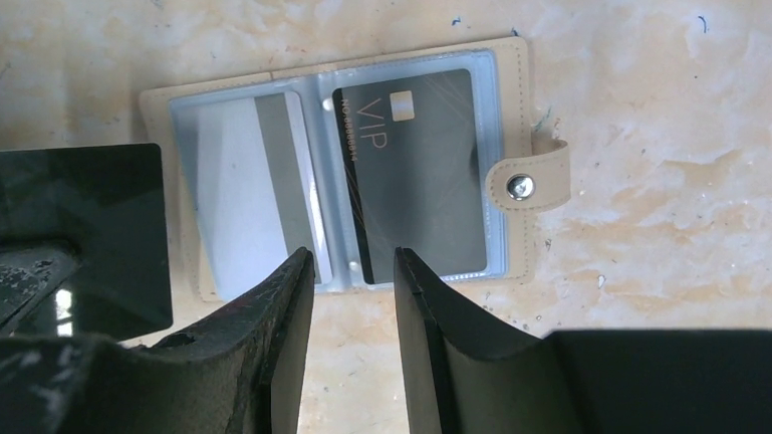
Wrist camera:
need to line the fingers up with the thin dark card at (406, 118), which way, left or right?
From what I can see, right.
how far do the fingers have to go forward to get to the thin dark card at (406, 118)
Roughly 0.053 meters ahead of the tips.
Estimate the distance between the fingertips and the card holder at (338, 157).
The card holder is 0.047 meters away.
